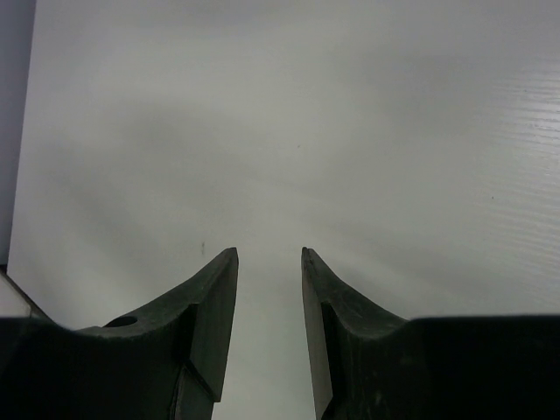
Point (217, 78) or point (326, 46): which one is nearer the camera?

point (326, 46)

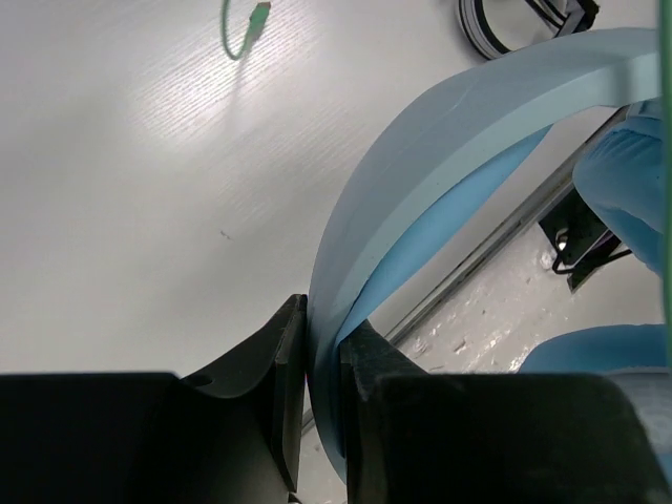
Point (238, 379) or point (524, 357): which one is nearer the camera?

point (238, 379)

